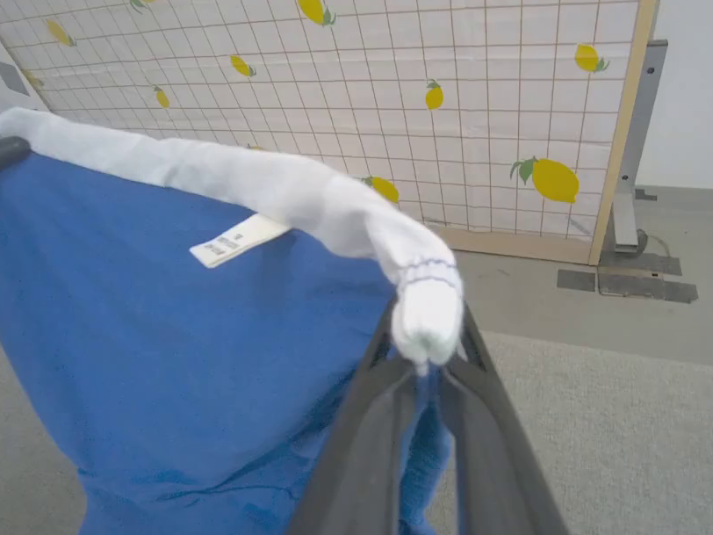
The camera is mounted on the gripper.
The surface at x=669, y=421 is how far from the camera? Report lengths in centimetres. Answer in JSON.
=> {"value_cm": 28.0}
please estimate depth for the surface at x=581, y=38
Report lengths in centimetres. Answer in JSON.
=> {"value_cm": 55.1}
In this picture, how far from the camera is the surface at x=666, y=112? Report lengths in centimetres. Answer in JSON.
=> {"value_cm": 72.8}
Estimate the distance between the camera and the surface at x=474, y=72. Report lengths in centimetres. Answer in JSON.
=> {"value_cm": 64.6}
